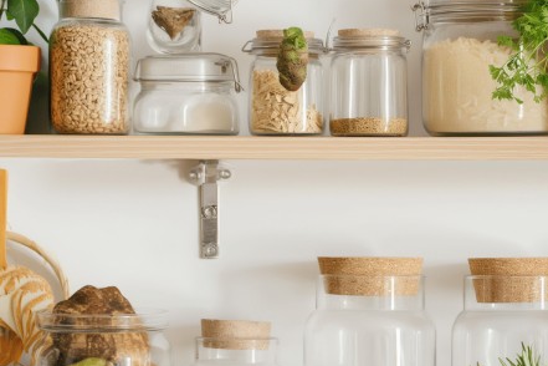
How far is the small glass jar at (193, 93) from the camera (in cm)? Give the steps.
Edges: (136, 90), (241, 90)
True span ≈ 9.6 cm
Span in pixels = 241 - 136 = 105 px
Focal length ≈ 2340 px
Depth = focal length * true span / span in pixels = 2340 * 9.6 / 105 = 213.9 cm
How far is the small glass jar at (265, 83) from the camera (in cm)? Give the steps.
Edges: (281, 29), (281, 135)
True span ≈ 9.6 cm
Span in pixels = 135 - 29 = 106 px
Depth = focal length * true span / span in pixels = 2340 * 9.6 / 106 = 211.9 cm
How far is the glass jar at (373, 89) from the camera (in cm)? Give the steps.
Edges: (368, 28), (368, 136)
True span ≈ 9.8 cm
Span in pixels = 136 - 28 = 108 px
Depth = focal length * true span / span in pixels = 2340 * 9.8 / 108 = 212.3 cm
